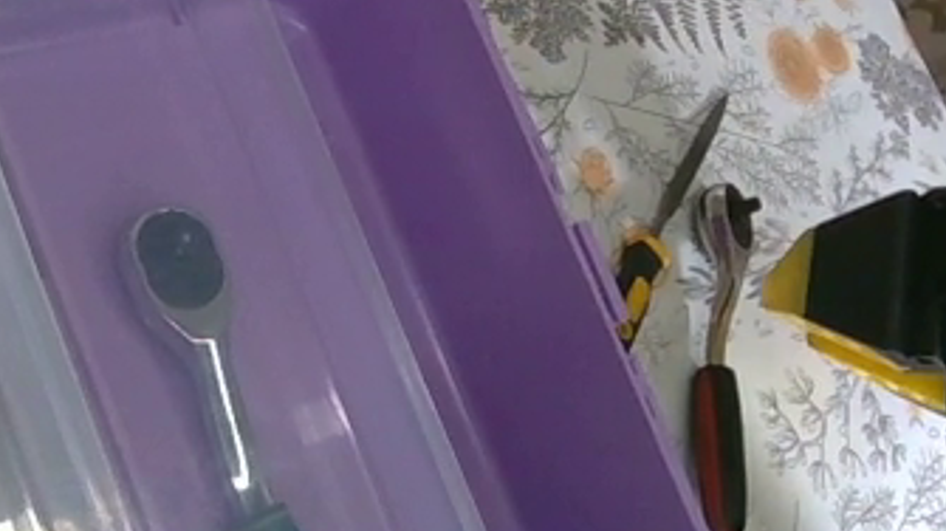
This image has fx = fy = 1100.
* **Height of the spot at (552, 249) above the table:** 0.065 m.
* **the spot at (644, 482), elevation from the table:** 0.064 m.
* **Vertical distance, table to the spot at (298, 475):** 0.000 m.
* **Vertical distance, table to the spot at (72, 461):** 0.123 m.
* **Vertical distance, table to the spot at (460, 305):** 0.018 m.
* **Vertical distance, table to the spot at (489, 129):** 0.061 m.
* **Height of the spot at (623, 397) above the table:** 0.068 m.
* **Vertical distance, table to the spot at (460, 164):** 0.044 m.
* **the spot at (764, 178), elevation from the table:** 0.000 m.
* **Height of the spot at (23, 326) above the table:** 0.124 m.
